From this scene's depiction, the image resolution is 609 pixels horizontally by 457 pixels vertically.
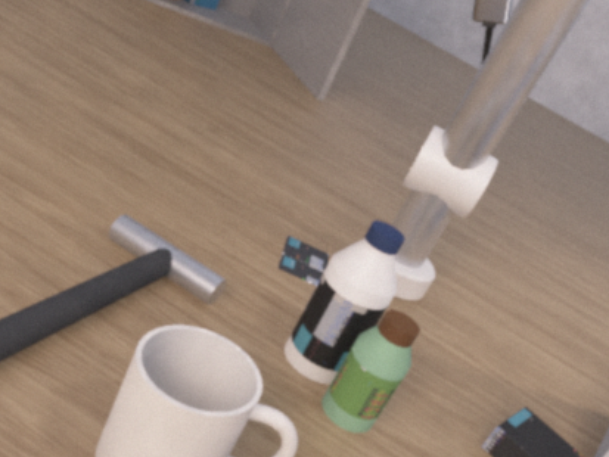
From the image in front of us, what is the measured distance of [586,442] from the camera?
671mm

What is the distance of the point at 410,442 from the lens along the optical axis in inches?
21.63

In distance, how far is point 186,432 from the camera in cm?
36.5

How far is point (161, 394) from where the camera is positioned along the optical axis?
0.360 meters

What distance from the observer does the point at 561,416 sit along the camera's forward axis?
697mm

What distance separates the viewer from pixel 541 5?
1.981ft

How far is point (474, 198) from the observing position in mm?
717

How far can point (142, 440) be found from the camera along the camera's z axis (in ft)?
1.222
